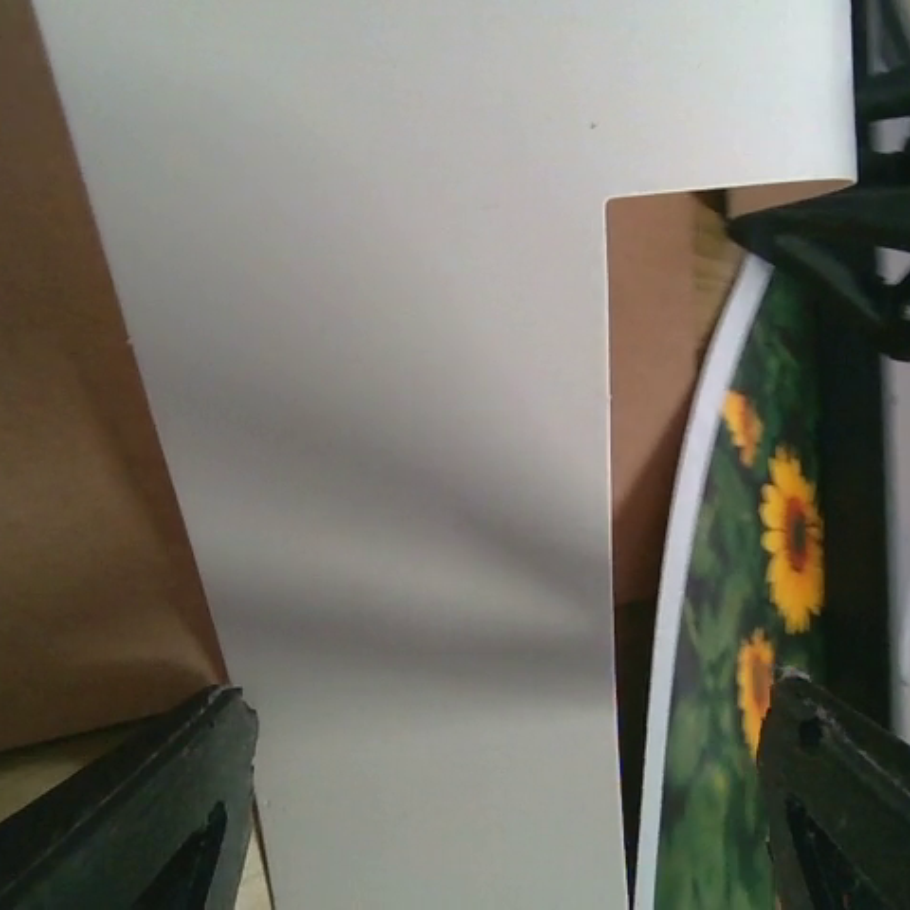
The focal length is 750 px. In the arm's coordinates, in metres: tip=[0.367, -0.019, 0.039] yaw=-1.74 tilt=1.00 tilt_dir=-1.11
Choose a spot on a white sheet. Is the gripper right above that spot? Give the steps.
White sheet: at (347, 194)
Going straight down, the gripper lands at: (353, 697)
Error right in the image ≈ -0.005 m
Error up in the image ≈ 0.077 m
Image right, in the arm's axes = (cos(yaw), sin(yaw)) = (cos(-1.74), sin(-1.74)) = (-0.168, -0.986)
Image up, in the arm's axes = (-sin(yaw), cos(yaw)) = (0.986, -0.168)
Move = error right · image right + error up · image up = -0.005 · (-0.168, -0.986) + 0.077 · (0.986, -0.168) = (0.077, -0.008) m
Target = tip + move = (0.367, -0.019) + (0.077, -0.008) = (0.444, -0.027) m
Distance to move = √(0.077² + (-0.008)²) = 0.077 m
Lined up (within 0.02 m)? 0.077 ≥ 0.02, so no
